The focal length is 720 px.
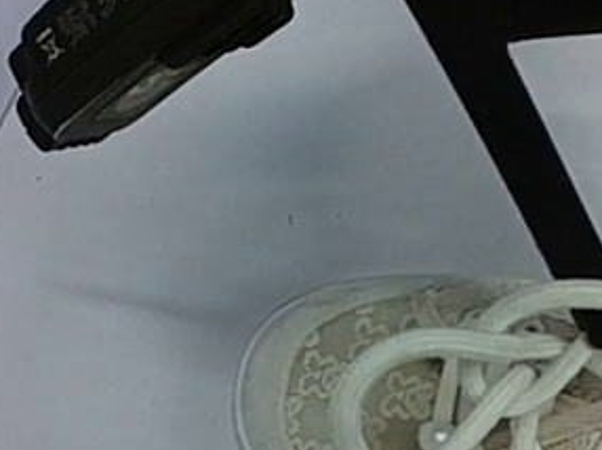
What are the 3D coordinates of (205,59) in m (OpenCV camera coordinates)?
(-0.018, -0.031, 0.132)

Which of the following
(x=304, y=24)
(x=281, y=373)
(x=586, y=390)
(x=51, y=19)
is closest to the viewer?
(x=51, y=19)

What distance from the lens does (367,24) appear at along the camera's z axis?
34.4cm

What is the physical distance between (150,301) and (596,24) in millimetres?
270

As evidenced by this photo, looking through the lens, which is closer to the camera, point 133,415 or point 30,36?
point 30,36

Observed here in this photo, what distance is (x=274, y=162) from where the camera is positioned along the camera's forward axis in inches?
13.11

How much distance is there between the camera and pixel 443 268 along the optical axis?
0.256 metres

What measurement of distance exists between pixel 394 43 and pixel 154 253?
0.504 feet

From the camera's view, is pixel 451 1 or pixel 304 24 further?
pixel 304 24

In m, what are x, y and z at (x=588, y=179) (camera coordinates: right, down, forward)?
(0.101, -0.017, 0.239)

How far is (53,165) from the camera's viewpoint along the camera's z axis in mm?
455

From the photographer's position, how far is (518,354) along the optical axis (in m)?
0.153

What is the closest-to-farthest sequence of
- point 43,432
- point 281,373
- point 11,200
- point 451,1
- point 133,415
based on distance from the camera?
point 451,1, point 281,373, point 133,415, point 43,432, point 11,200

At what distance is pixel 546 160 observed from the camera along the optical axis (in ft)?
0.367

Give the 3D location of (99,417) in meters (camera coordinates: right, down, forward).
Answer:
(-0.097, 0.089, 0.323)

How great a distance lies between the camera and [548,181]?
0.113m

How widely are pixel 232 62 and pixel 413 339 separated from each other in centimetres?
25.7

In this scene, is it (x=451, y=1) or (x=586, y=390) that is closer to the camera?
(x=451, y=1)

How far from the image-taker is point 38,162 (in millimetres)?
470

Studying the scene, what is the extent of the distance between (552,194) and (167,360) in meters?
0.234

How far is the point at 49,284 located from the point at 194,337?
5.14 inches

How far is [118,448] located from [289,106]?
179 millimetres

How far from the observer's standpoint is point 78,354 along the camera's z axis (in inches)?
13.92
